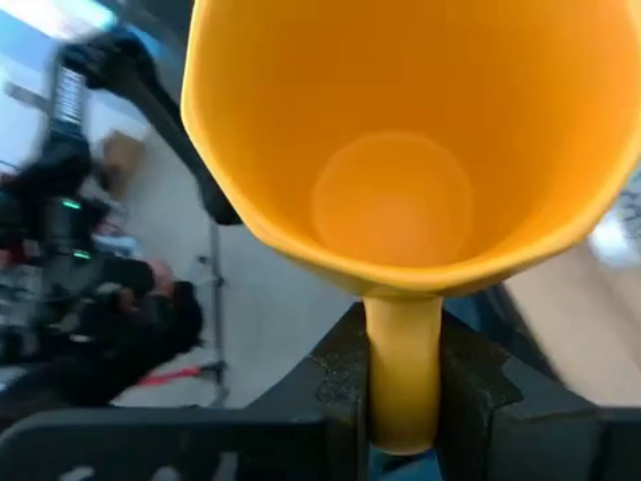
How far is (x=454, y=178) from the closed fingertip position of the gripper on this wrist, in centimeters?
4.3

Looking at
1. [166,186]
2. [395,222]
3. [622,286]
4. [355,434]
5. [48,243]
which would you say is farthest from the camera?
[166,186]

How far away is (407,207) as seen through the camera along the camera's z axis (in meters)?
0.122

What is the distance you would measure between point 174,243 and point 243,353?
1296 millimetres

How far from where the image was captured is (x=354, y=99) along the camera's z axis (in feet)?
0.392

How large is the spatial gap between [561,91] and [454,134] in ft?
0.108

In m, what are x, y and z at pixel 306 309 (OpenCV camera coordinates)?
(-0.052, 0.276, 1.762)

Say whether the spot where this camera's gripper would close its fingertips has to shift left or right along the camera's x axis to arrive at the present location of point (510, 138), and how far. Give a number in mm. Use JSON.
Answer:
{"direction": "right", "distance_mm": 27}

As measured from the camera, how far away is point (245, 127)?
9.8 centimetres

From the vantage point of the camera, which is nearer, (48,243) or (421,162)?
(421,162)

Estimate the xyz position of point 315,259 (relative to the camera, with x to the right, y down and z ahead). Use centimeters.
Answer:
(-0.1, 0.3, 6.4)

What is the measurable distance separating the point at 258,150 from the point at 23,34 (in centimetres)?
398.0

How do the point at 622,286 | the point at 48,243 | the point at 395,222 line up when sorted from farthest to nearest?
1. the point at 48,243
2. the point at 622,286
3. the point at 395,222

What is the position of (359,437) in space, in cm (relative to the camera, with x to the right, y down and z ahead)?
(0.7, 3.2, 7.0)

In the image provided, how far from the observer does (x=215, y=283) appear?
2429 mm

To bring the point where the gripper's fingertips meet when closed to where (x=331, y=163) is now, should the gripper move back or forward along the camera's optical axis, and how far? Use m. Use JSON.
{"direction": "forward", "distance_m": 0.019}

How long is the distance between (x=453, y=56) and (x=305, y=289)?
172.9 centimetres

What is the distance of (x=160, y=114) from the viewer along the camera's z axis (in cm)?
69.3

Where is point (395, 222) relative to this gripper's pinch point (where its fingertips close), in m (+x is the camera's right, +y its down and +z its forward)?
(0.001, -0.024, 0.014)

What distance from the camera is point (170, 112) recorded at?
695 mm

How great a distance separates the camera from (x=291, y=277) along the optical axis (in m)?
1.917

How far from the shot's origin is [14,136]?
10.736ft

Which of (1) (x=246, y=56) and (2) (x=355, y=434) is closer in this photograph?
(2) (x=355, y=434)

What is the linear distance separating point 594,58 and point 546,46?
0.48 inches

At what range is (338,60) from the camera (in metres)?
0.111

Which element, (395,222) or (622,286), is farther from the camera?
(622,286)

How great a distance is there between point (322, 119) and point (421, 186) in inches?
1.32
